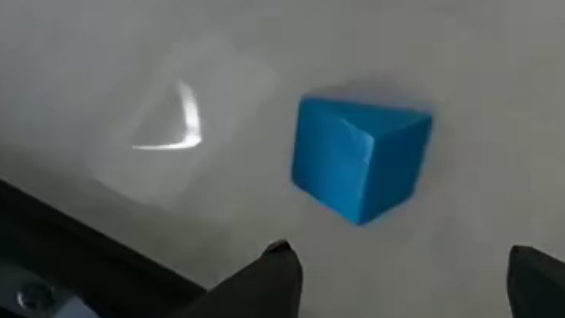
How far is the bright blue block @ 360,158 from me, looking through this camera? Tell me briefly.
The depth is 0.151 meters.
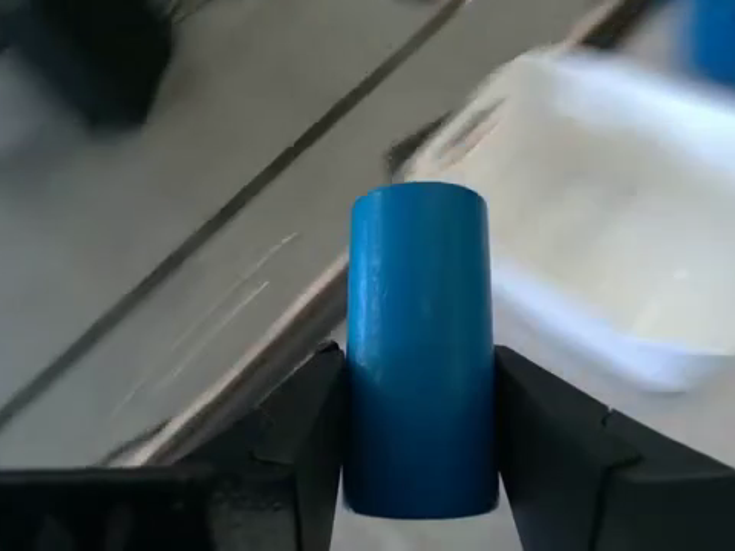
How far is the surface at 599,22 from me, looking through this camera? Tell me briefly.
The depth is 0.403 meters.
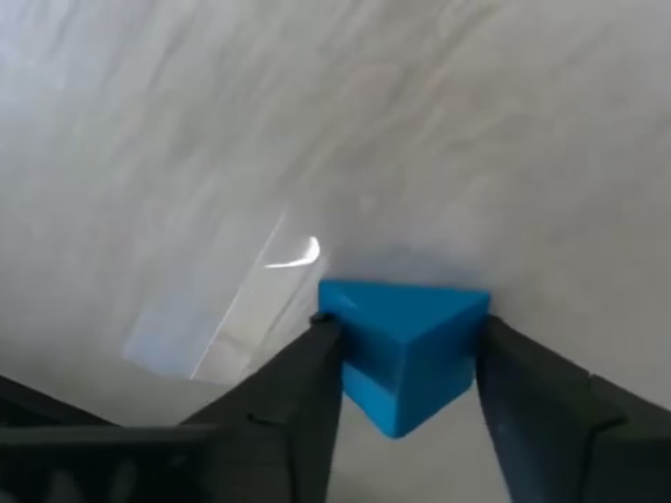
How far is the surface at 350,73 from me, looking through this camera? Tell me briefly.
The depth is 0.086 meters.
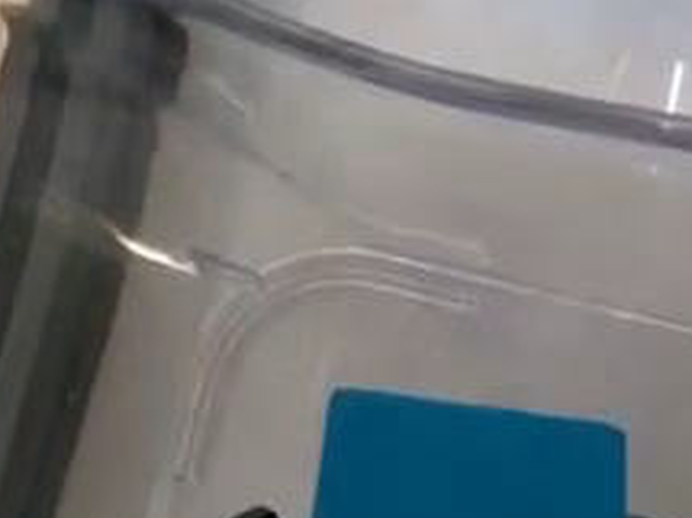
How far is the surface at 30,481 from me, looking through this camera? Tell me briefly.
The depth is 0.184 meters.
